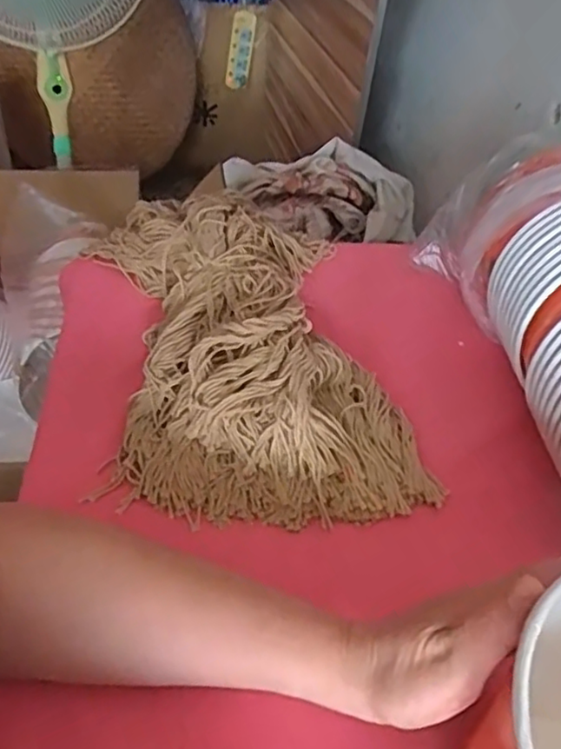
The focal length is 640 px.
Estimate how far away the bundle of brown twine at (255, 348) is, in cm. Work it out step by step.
Edges: (113, 484), (441, 486)
Physical size ≈ 26.2 cm
Apparent size = √((441 − 113)² + (486 − 484)²) = 328 px
Distance = focal length × physical size / apparent size = 640 × 26.2 / 328 = 51.1 cm
